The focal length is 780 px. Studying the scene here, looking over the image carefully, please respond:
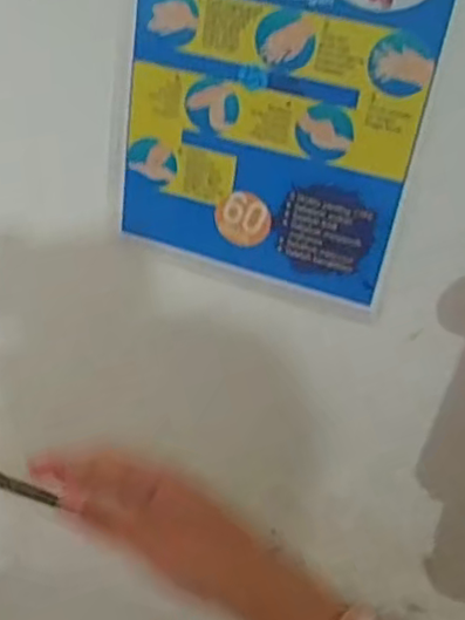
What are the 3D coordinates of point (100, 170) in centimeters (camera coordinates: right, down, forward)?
(-9.5, -10.0, 54.7)

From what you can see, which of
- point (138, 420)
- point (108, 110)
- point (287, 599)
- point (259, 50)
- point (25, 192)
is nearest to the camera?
point (287, 599)

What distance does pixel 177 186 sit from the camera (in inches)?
21.11

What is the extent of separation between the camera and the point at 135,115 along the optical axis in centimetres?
51.9

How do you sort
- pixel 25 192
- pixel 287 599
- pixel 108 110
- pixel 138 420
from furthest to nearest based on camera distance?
pixel 138 420 → pixel 25 192 → pixel 108 110 → pixel 287 599

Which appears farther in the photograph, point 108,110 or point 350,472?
point 350,472

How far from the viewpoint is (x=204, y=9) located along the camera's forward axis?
1.549 ft

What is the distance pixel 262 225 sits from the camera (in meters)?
0.529

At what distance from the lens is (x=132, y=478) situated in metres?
0.406

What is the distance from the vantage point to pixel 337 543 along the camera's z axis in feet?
2.117

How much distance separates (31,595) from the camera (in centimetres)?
70.7

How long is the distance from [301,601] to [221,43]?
0.324 meters

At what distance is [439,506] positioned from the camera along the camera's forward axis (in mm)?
597

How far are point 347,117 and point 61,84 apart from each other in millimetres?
201

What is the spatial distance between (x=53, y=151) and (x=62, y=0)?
0.352ft

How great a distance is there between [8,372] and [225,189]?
282mm

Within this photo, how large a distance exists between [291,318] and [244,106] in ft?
0.521

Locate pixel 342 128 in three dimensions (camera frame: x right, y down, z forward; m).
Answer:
(0.068, -0.113, 0.482)

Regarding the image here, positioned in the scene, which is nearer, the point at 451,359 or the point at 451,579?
the point at 451,359

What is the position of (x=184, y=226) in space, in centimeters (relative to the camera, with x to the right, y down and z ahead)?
(-3.5, -6.0, 55.2)

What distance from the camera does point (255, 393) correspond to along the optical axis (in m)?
0.611

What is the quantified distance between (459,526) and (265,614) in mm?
251

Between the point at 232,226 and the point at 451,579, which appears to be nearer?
the point at 232,226
